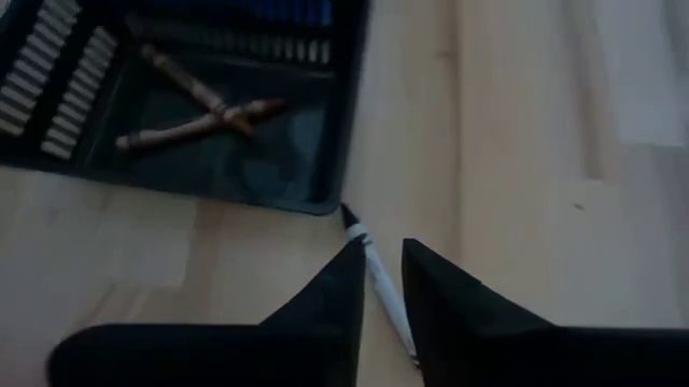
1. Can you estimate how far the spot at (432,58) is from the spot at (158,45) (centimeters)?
16.2 cm
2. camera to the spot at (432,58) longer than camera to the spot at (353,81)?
yes
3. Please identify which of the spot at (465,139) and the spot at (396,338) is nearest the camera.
the spot at (396,338)
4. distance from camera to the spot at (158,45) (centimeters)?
20.2 cm
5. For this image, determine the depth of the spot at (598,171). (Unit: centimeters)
19.6 cm
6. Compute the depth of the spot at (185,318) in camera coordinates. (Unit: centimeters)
16.4 cm
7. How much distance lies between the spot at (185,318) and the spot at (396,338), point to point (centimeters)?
10.0 cm
